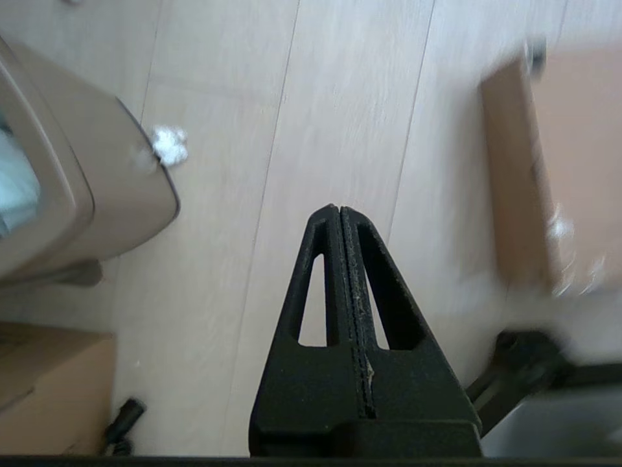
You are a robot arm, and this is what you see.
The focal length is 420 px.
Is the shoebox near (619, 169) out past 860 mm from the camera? no
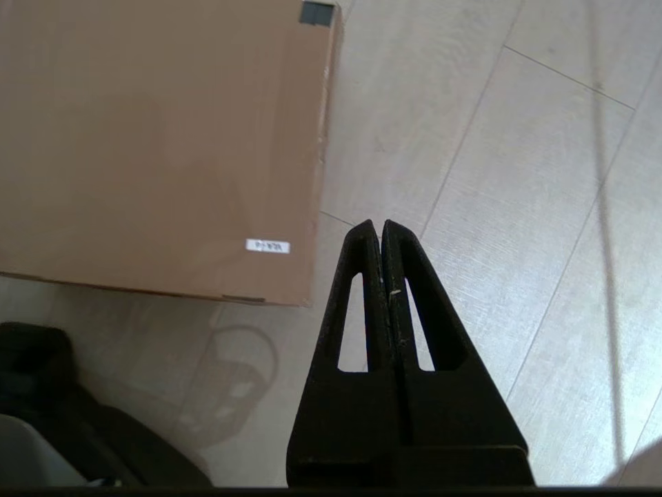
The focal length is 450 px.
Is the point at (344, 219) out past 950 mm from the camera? no
